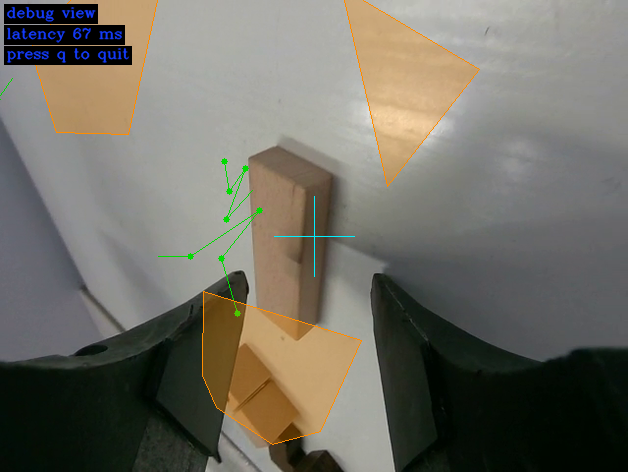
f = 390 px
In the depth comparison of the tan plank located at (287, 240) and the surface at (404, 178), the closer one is the surface at (404, 178).
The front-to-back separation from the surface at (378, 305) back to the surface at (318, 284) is 1.7 in.
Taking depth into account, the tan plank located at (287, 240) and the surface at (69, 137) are 11.3 in apart.
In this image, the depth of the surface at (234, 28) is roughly 5.4 in.
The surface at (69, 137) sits 12.9 in from the camera.
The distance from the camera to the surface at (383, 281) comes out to 5.2 in.
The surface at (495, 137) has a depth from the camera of 3.7 in.
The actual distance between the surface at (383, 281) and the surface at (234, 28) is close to 4.1 in.
